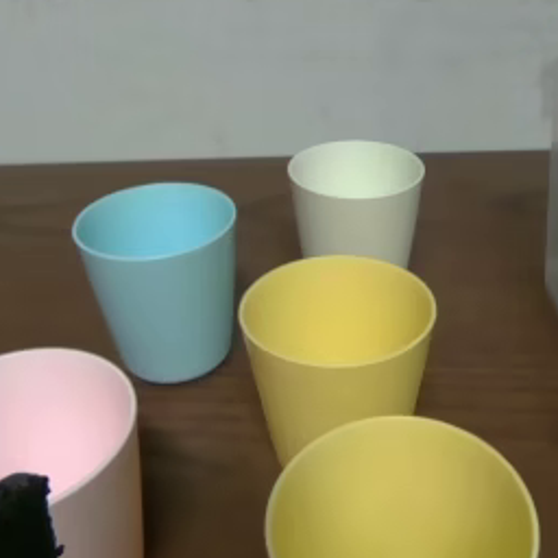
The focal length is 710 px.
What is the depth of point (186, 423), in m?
0.337
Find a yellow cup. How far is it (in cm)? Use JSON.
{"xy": [336, 312], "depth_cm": 31.8}
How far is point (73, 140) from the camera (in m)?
0.578
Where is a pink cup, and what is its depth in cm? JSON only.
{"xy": [31, 410], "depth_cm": 25.8}
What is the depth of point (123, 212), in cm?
35.3
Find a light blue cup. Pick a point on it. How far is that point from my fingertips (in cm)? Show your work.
Where the fingertips would meet: pixel (370, 506), depth ~ 9.5 cm
Light blue cup: pixel (151, 234), depth ~ 36.3 cm
Forward = object depth - fingertip depth = 36.3 - 9.5 = 26.8 cm
Right of the fingertips ~ -11.5 cm
Down from the fingertips ~ -4.5 cm
Straight-line distance = sqrt(forward**2 + right**2 + down**2) = sqrt(26.8**2 + (-11.5)**2 + (-4.5)**2) = 29.5 cm
